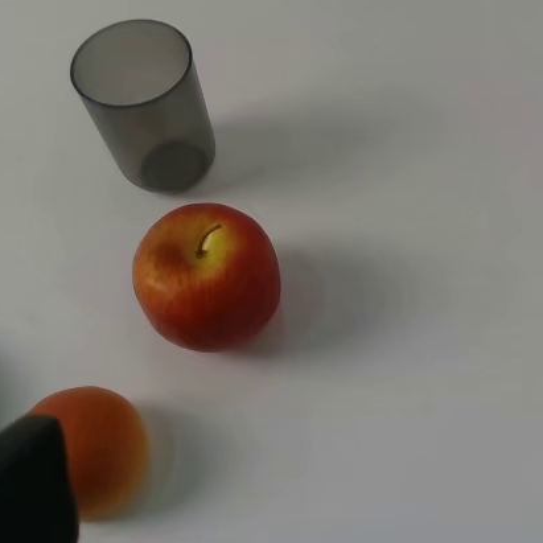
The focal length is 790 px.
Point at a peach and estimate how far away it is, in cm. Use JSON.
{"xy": [95, 447], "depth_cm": 38.9}
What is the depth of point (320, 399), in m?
0.445
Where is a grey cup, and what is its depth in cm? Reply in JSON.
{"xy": [143, 103], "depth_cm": 43.8}
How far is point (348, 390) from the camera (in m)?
0.447
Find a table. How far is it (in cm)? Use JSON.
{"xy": [525, 176], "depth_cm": 51.7}
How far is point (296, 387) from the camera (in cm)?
44.9
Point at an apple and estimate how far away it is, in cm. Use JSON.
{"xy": [205, 278], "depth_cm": 40.9}
